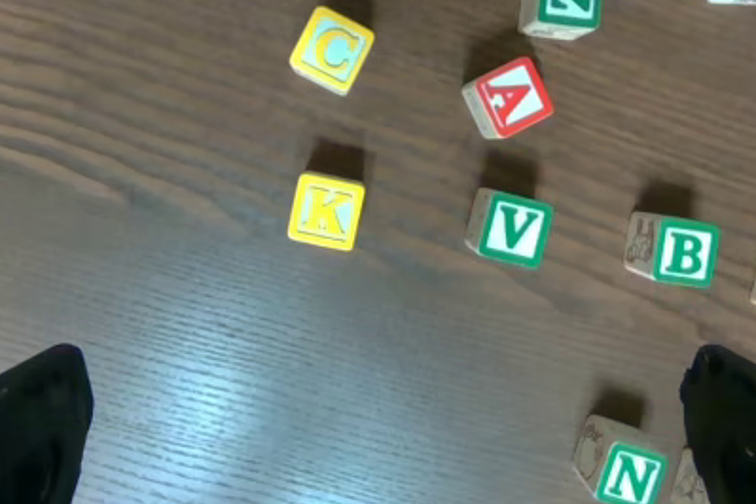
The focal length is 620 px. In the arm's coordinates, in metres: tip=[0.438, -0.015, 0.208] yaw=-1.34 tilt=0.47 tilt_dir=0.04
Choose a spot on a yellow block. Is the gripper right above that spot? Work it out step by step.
Yellow block: at (328, 201)
Going straight down, the gripper lands at: (340, 240)
Offset right in the image ≈ -0.006 m
Offset up in the image ≈ 0.018 m
Image right, in the arm's axes = (cos(yaw), sin(yaw)) = (cos(-1.34), sin(-1.34)) = (0.229, -0.973)
Image up, in the arm's axes = (-sin(yaw), cos(yaw)) = (0.973, 0.229)
Move = offset right × image right + offset up × image up = -0.006 × (0.229, -0.973) + 0.018 × (0.973, 0.229) = (0.016, 0.010) m
Target = tip + move = (0.438, -0.015) + (0.016, 0.010) = (0.454, -0.005) m
Length of the move = √(0.016² + 0.010²) = 0.019 m
Lined up (within 0.02 m)? 0.019 < 0.02, so yes
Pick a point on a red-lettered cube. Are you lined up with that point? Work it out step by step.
Red-lettered cube: at (510, 105)
Going straight down, the gripper lands at: (340, 240)
Offset right in the image ≈ 0.076 m
Offset up in the image ≈ 0.062 m
Image right, in the arm's axes = (cos(yaw), sin(yaw)) = (cos(-1.34), sin(-1.34)) = (0.229, -0.973)
Image up, in the arm's axes = (-sin(yaw), cos(yaw)) = (0.973, 0.229)
Move = offset right × image right + offset up × image up = 0.076 × (0.229, -0.973) + 0.062 × (0.973, 0.229) = (0.078, -0.060) m
Target = tip + move = (0.438, -0.015) + (0.078, -0.060) = (0.516, -0.075) m
Length of the move = √(0.078² + (-0.060)²) = 0.098 m
Lined up (within 0.02 m)? 0.098 ≥ 0.02, so no
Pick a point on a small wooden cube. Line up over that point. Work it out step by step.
Small wooden cube: at (510, 218)
Going straight down, the gripper lands at: (340, 240)
Offset right in the image ≈ 0.077 m
Offset up in the image ≈ 0.011 m
Image right, in the arm's axes = (cos(yaw), sin(yaw)) = (cos(-1.34), sin(-1.34)) = (0.229, -0.973)
Image up, in the arm's axes = (-sin(yaw), cos(yaw)) = (0.973, 0.229)
Move = offset right × image right + offset up × image up = 0.077 × (0.229, -0.973) + 0.011 × (0.973, 0.229) = (0.028, -0.072) m
Target = tip + move = (0.438, -0.015) + (0.028, -0.072) = (0.466, -0.087) m
Length of the move = √(0.028² + (-0.072)²) = 0.077 m
Lined up before the move (within 0.02 m)? 0.077 ≥ 0.02, so no
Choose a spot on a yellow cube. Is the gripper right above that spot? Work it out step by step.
Yellow cube: at (328, 57)
Going straight down, the gripper lands at: (340, 240)
Offset right in the image ≈ -0.006 m
Offset up in the image ≈ 0.083 m
Image right, in the arm's axes = (cos(yaw), sin(yaw)) = (cos(-1.34), sin(-1.34)) = (0.229, -0.973)
Image up, in the arm's axes = (-sin(yaw), cos(yaw)) = (0.973, 0.229)
Move = offset right × image right + offset up × image up = -0.006 × (0.229, -0.973) + 0.083 × (0.973, 0.229) = (0.079, 0.025) m
Target = tip + move = (0.438, -0.015) + (0.079, 0.025) = (0.517, 0.010) m
Length of the move = √(0.079² + 0.025²) = 0.083 m
Lined up (within 0.02 m)? 0.083 ≥ 0.02, so no
